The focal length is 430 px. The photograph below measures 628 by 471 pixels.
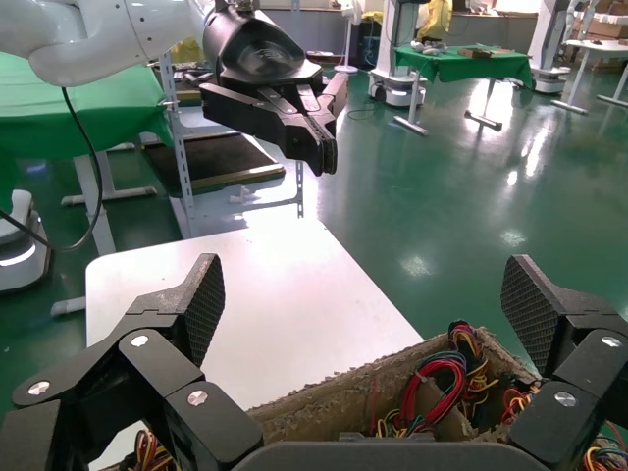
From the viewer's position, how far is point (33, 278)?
1.818 meters

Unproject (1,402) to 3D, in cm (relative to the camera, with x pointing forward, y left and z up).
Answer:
(138.0, 98.5, -52.8)

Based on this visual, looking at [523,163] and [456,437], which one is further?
[523,163]

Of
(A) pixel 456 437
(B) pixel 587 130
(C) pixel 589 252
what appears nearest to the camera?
(A) pixel 456 437

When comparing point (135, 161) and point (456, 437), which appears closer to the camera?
point (456, 437)

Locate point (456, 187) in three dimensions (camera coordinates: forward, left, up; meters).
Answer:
(2.733, -0.926, 0.309)

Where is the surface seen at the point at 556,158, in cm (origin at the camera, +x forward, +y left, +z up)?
(318.2, -186.1, 59.1)

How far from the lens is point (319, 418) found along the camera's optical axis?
1.314 ft

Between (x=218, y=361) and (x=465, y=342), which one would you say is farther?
(x=218, y=361)

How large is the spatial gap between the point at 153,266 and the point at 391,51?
136.59 inches

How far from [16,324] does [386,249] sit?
1.601 metres

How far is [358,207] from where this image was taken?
252.1 cm

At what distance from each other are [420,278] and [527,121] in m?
2.793

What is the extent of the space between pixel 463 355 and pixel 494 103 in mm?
4619

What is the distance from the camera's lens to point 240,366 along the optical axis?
715 millimetres

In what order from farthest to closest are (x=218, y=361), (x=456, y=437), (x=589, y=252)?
(x=589, y=252), (x=218, y=361), (x=456, y=437)

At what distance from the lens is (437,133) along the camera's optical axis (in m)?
3.589

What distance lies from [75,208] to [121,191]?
0.334 m

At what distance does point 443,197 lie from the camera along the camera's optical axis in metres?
2.629

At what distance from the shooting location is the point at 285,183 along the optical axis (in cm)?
185.6

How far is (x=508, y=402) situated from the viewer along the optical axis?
37.5cm

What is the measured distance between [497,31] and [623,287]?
5134 mm

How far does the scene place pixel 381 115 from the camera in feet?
13.076
